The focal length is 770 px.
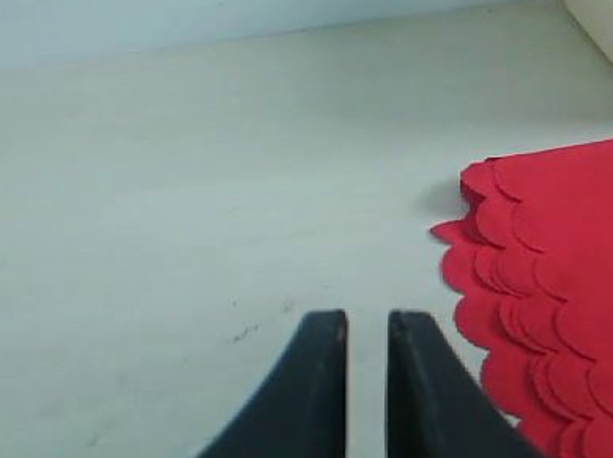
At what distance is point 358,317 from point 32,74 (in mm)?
430

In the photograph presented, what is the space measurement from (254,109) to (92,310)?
8.52 inches

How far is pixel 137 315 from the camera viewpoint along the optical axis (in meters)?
0.413

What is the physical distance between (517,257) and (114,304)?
0.211 meters

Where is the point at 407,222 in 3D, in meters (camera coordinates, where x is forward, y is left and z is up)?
(0.439, -0.057, 0.003)

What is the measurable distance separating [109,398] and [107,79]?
35.6cm

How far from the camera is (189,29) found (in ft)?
2.233

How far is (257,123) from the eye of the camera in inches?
22.02

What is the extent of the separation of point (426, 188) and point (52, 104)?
0.325 meters

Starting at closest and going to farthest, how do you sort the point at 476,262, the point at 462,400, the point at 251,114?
the point at 462,400 → the point at 476,262 → the point at 251,114

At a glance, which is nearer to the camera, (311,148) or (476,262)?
(476,262)

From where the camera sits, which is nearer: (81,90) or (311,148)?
(311,148)

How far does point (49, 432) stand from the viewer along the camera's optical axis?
1.186 feet

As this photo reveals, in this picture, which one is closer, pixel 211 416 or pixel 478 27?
pixel 211 416

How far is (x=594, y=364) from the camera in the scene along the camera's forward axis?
0.332m

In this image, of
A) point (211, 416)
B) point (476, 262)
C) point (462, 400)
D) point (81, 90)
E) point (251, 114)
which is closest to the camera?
point (462, 400)

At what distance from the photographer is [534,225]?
0.408 meters

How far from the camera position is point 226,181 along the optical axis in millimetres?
502

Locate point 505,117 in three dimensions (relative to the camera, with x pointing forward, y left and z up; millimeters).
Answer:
(521, -137, 77)

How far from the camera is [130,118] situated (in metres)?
0.592

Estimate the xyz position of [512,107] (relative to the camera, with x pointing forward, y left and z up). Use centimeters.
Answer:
(53.0, -14.4, 8.5)

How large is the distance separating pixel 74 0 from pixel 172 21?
0.263 feet

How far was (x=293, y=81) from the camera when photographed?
1.994ft
